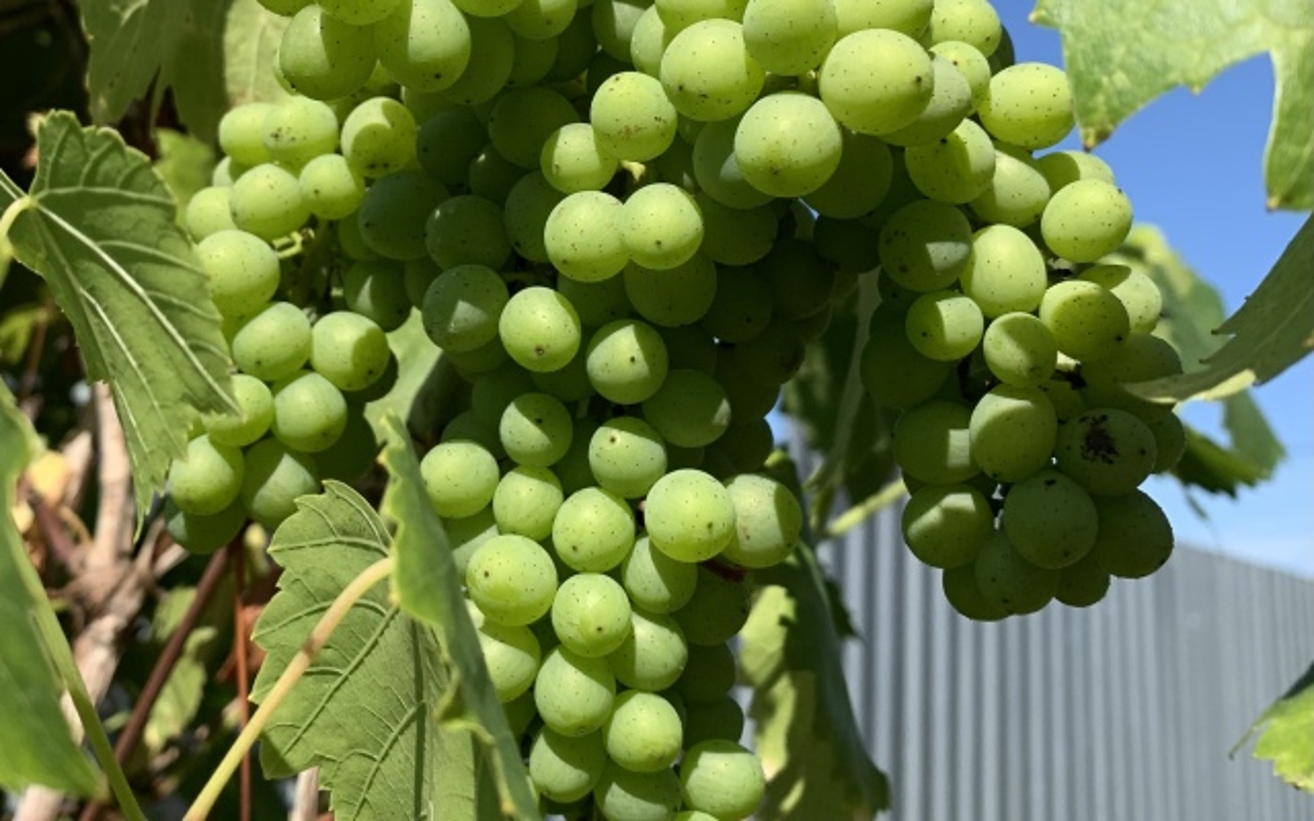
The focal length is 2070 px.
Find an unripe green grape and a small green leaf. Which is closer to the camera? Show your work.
Unripe green grape: pixel (1105, 452), depth ≈ 29.9 cm
Small green leaf: pixel (1288, 733), depth ≈ 34.2 cm
Depths: 29.9 < 34.2
Closer to the camera: unripe green grape
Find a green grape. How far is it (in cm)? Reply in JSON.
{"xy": [875, 81], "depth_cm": 28.3}
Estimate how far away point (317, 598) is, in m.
0.31
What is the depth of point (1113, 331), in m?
0.30
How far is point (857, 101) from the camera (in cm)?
28.6
